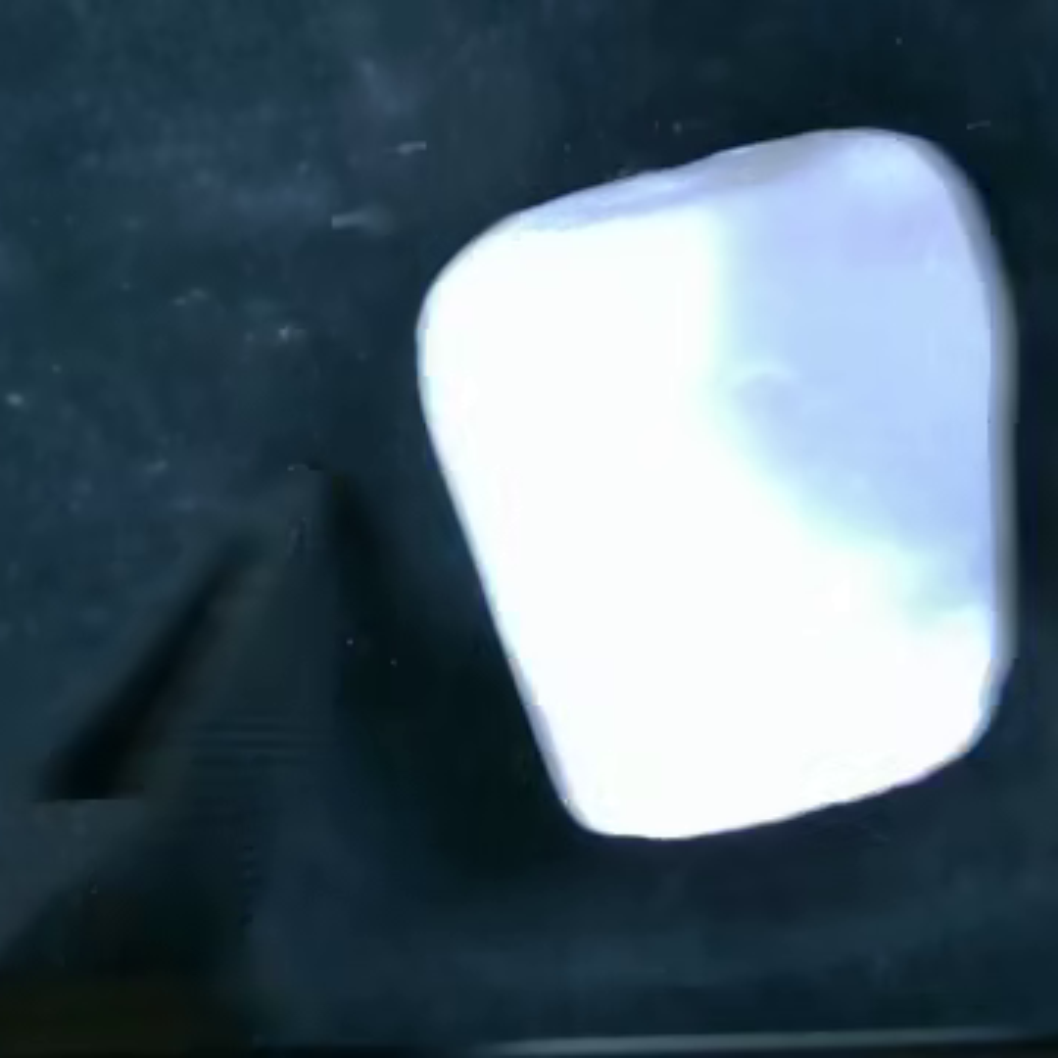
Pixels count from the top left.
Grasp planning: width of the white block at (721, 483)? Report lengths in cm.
6.3 cm.
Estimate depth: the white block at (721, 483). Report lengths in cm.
10.3 cm.
